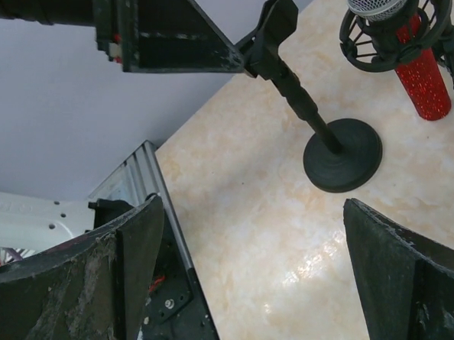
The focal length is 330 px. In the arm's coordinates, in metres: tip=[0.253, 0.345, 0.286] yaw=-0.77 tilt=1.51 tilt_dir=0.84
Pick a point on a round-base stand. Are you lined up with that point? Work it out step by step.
Round-base stand: pixel (339, 172)
Where the gripper would land if it went straight down: (392, 311)
Error right in the image ≈ -0.025 m
Error up in the image ≈ 0.169 m
Image right, in the arm's axes = (cos(yaw), sin(yaw)) = (cos(-0.77), sin(-0.77)) = (0.718, -0.696)
Image up, in the arm's axes = (-sin(yaw), cos(yaw)) = (0.696, 0.718)
Move = error right × image right + error up × image up = -0.025 × (0.718, -0.696) + 0.169 × (0.696, 0.718) = (0.100, 0.139) m
Goal = tip + move = (0.253, 0.345) + (0.100, 0.139) = (0.353, 0.484) m
Length of the move = √(0.100² + 0.139²) = 0.171 m
Lined up (within 0.02 m)? 0.171 ≥ 0.02, so no
